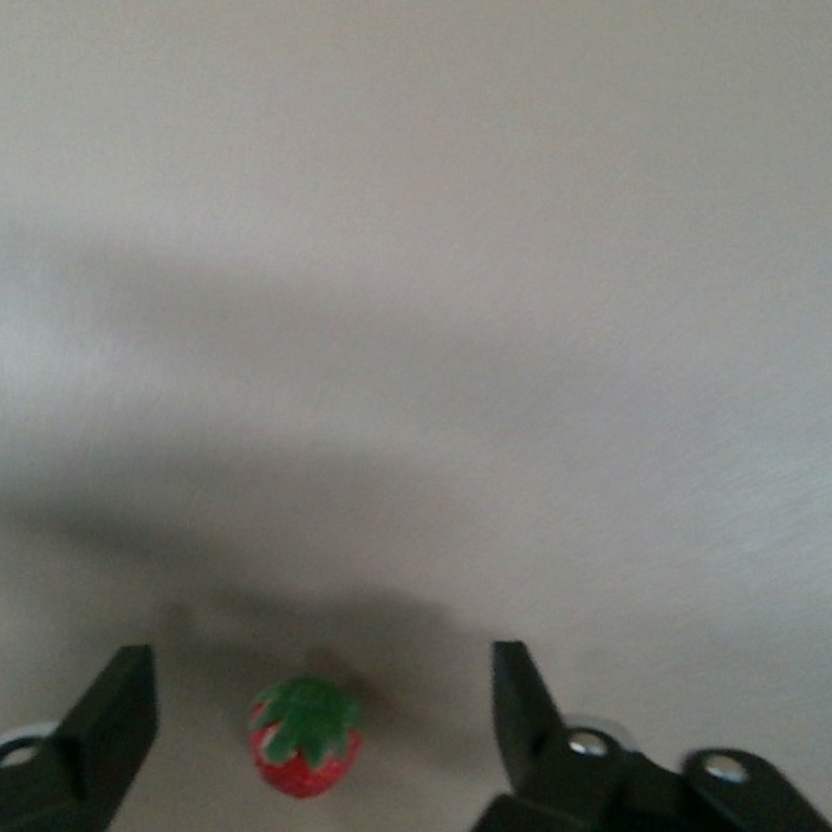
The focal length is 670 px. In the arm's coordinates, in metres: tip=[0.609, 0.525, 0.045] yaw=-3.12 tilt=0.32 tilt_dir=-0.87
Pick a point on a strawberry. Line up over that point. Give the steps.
Strawberry: pixel (305, 737)
Spot straight below the gripper: (357, 634)
Error right in the picture ≈ -0.009 m
Error up in the picture ≈ -0.023 m
Picture right, in the arm's axes = (cos(yaw), sin(yaw)) = (cos(-3.12), sin(-3.12)) = (-1.000, -0.022)
Picture up, in the arm's axes = (-sin(yaw), cos(yaw)) = (0.022, -1.000)
Move = error right × picture right + error up × picture up = -0.009 × (-1.000, -0.022) + (-0.023) × (0.022, -1.000) = (0.008, 0.023) m
Goal = tip + move = (0.609, 0.525) + (0.008, 0.023) = (0.617, 0.548) m
Length of the move = √(0.008² + 0.023²) = 0.024 m
Lined up before moving (within 0.02 m)? 0.024 ≥ 0.02, so no
